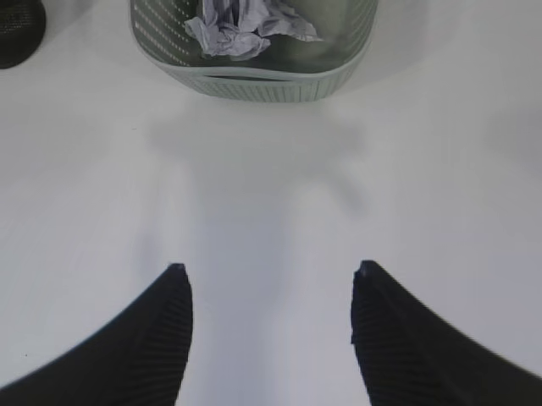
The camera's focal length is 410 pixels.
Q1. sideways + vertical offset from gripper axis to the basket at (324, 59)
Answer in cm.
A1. Right 5.0 cm, up 2.8 cm

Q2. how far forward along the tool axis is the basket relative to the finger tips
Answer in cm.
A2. 24.7 cm

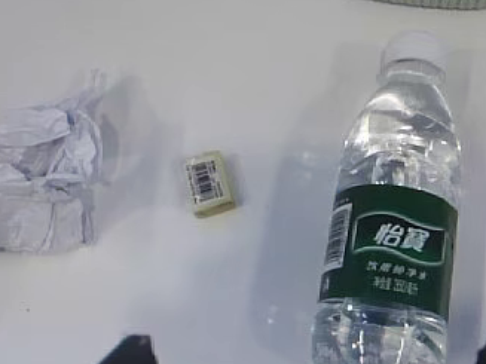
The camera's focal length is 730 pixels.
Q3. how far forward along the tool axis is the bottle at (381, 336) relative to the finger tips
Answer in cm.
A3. 15.4 cm

